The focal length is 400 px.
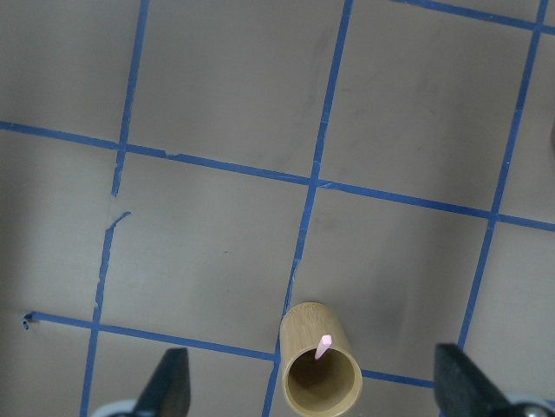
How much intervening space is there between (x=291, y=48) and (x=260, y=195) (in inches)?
7.24

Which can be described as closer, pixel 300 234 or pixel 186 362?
pixel 186 362

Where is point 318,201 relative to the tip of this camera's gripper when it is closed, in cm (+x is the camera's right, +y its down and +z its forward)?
(3.8, -6.7, 35.1)

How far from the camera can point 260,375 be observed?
21.15 inches

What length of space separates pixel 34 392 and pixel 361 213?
497 millimetres

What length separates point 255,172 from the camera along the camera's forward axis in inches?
19.95

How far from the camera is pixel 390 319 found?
529mm

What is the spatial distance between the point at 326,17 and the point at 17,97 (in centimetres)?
39.1

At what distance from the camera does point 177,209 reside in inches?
20.15

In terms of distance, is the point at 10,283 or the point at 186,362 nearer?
the point at 186,362

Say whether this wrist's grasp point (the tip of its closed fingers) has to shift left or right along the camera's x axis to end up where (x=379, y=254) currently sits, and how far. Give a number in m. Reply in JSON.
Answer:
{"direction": "right", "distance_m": 0.117}

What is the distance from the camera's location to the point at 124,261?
0.52m

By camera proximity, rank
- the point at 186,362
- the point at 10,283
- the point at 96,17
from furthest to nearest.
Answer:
the point at 10,283, the point at 96,17, the point at 186,362

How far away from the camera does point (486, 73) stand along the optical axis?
19.45 inches

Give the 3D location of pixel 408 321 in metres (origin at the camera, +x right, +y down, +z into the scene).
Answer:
(0.170, 0.147, 0.530)

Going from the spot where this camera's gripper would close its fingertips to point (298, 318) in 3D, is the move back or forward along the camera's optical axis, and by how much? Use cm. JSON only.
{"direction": "forward", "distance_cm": 32.2}

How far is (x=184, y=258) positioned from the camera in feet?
1.70

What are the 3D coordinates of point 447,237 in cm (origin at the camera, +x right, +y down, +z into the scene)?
(21.6, 3.7, 51.7)

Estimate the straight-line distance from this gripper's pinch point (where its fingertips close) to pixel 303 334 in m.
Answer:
0.28

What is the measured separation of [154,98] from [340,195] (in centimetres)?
26.0

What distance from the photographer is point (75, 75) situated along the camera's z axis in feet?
1.62

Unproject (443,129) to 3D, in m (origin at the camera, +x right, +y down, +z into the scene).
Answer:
(0.204, -0.099, 0.502)

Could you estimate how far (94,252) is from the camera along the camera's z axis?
51.8 cm

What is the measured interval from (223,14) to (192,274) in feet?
1.06

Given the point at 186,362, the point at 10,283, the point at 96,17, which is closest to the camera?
the point at 186,362

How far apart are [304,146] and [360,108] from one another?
0.08 metres

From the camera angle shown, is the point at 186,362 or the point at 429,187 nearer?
the point at 186,362
